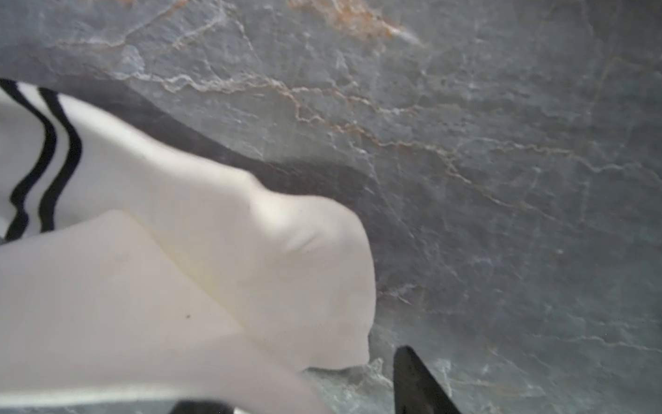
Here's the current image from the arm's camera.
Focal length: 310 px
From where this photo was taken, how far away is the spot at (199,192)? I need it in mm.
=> 118 mm
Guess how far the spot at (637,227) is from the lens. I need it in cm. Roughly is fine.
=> 11 cm
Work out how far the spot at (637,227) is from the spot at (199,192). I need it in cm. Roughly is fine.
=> 15 cm
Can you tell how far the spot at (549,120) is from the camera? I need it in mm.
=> 104 mm
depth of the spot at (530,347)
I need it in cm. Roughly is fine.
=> 12 cm
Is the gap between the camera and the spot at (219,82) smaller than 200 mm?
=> yes
